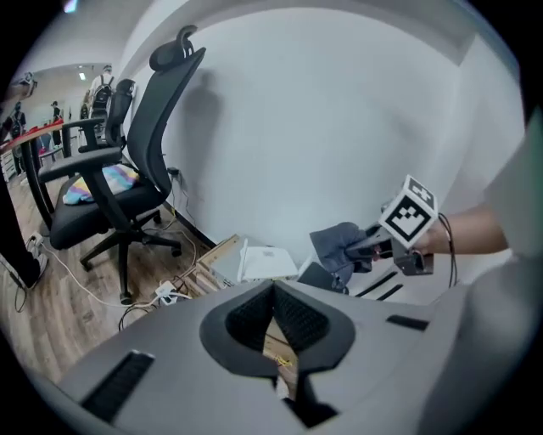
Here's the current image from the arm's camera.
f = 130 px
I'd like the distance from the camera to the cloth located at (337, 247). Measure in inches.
10.4 in

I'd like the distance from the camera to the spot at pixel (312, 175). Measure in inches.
15.7 in

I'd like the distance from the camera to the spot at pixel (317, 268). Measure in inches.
16.9 in

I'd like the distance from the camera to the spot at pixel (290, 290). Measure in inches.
3.3 in

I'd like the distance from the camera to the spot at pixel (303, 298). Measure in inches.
2.9 in

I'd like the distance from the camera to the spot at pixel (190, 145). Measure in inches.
22.8 in

